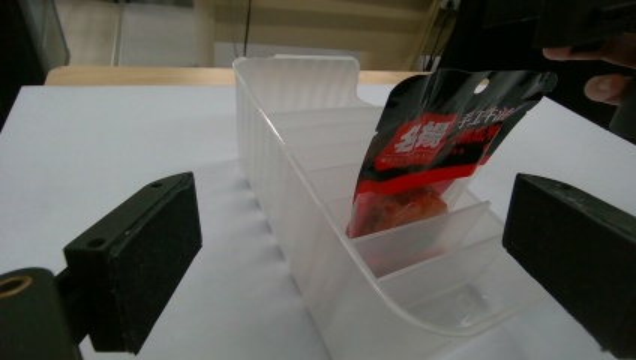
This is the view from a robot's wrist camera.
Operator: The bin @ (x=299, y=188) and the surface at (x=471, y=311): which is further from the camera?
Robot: the surface at (x=471, y=311)
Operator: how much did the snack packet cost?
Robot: Can't tell the price from the photo.
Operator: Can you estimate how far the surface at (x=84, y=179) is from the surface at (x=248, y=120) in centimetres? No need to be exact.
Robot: 14 cm
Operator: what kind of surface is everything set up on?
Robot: It's on a table with a plain white top or covering.
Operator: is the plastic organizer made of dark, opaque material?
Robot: No, it's a clear, frosted plastic.
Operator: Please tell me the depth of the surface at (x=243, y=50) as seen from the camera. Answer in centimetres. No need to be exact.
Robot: 148 cm
